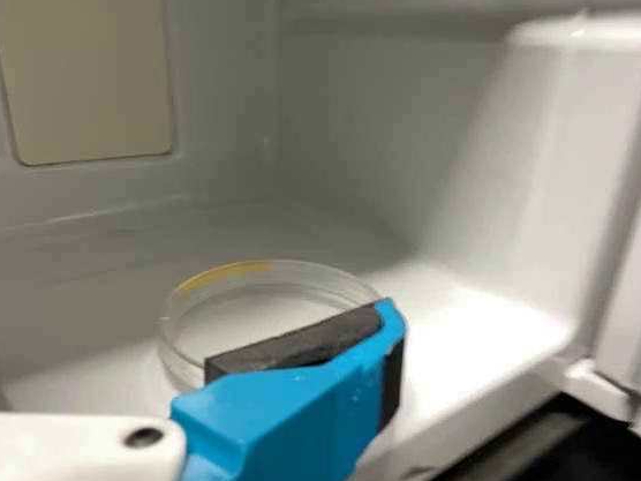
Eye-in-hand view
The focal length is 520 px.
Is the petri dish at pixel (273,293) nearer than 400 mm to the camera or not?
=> yes
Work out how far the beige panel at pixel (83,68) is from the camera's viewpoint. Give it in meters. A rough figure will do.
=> 0.33 m
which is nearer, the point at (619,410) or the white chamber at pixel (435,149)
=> the point at (619,410)
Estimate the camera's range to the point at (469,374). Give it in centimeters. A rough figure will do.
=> 21 cm
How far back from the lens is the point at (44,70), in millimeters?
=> 317 mm
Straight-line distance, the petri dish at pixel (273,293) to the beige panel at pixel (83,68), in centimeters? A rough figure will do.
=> 19 cm
